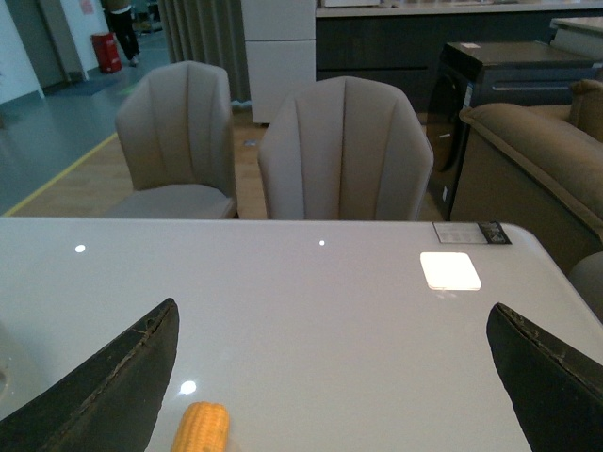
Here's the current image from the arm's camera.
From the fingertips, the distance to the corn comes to 340 mm.
